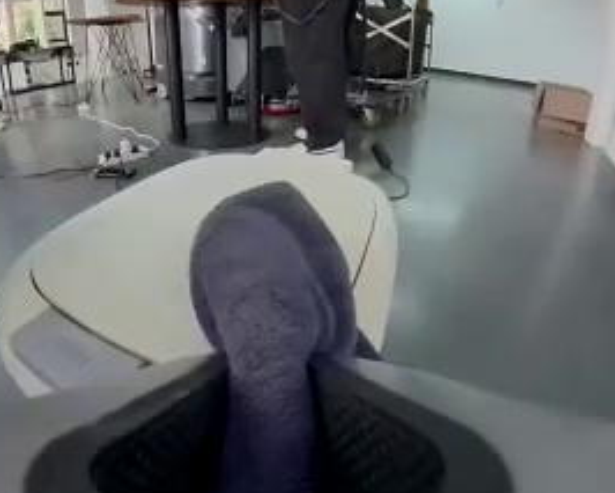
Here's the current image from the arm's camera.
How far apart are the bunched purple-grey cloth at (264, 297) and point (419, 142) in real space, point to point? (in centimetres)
Around 188.2 centimetres

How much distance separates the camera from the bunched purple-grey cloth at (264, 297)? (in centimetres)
Around 10.7 centimetres

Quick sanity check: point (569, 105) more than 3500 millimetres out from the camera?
No

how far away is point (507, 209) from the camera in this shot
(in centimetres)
Around 117.7 centimetres

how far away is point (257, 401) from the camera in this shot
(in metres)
Around 0.104 metres

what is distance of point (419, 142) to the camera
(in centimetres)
Around 179.2 centimetres

